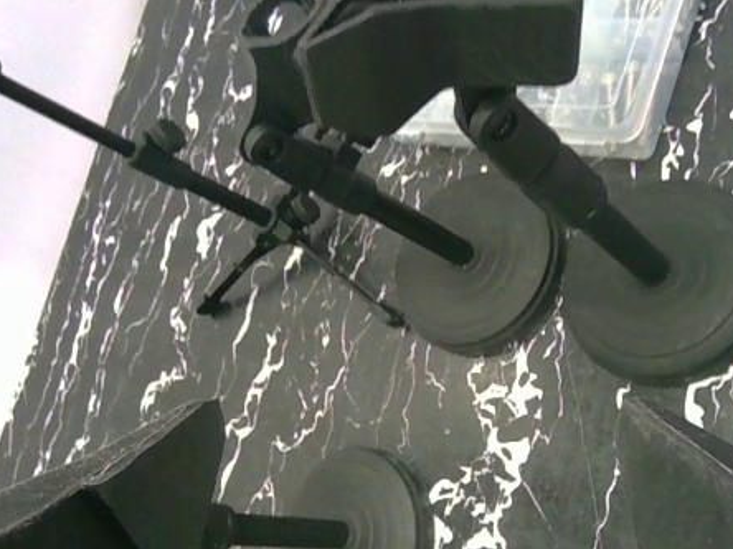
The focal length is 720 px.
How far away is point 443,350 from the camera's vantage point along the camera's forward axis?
44.3cm

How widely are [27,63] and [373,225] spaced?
1.751 ft

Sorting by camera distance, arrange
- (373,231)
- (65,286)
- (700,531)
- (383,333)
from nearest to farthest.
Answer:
1. (700,531)
2. (383,333)
3. (373,231)
4. (65,286)

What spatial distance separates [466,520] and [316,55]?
29.1cm

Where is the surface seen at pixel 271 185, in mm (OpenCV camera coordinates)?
(-77, -73, 612)

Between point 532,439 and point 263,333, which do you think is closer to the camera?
point 532,439

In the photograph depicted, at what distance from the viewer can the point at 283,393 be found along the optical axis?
525 mm

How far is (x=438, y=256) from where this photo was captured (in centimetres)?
44.9

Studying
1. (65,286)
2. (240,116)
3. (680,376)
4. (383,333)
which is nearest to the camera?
(680,376)

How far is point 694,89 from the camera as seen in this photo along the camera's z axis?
38.8 centimetres

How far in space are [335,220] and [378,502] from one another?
22.0 cm

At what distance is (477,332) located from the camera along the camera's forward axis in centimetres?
41.5

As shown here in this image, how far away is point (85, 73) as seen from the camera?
2.900ft

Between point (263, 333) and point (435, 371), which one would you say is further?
point (263, 333)

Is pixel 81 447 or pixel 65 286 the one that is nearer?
pixel 81 447

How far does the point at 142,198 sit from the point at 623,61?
1.687 ft

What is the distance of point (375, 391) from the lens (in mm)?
469

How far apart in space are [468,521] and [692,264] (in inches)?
7.32

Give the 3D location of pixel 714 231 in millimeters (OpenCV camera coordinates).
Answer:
(171, -21, 340)

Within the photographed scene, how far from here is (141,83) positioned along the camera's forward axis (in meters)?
0.82

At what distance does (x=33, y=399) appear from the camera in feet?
2.51

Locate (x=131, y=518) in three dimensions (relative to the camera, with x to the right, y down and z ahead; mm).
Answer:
(-34, 35, 104)

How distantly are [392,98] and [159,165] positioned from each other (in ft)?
0.91
